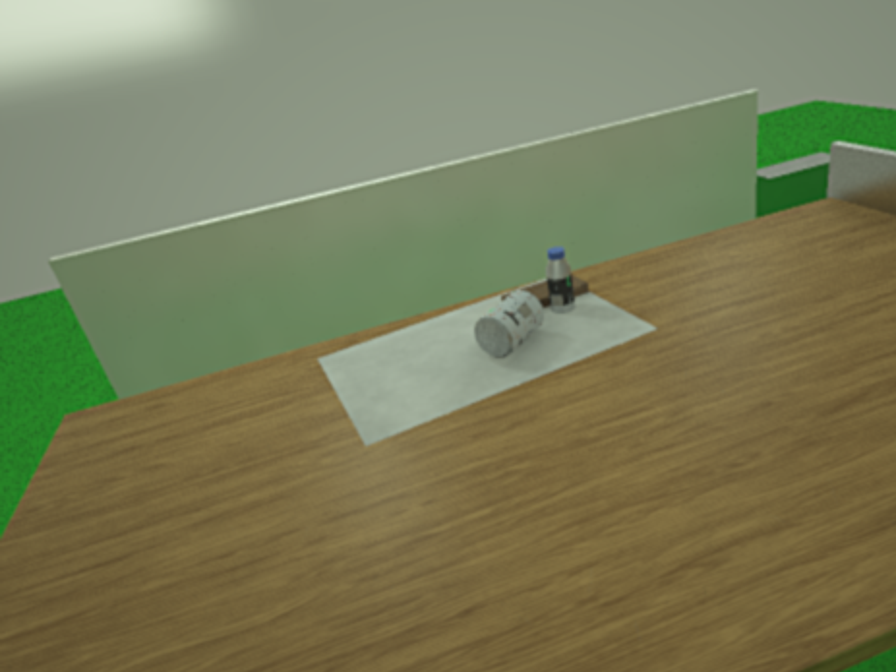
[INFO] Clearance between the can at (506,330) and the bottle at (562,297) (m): 0.06 metres
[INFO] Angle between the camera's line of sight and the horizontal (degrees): 26 degrees
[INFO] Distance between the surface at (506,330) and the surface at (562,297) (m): 0.18 metres
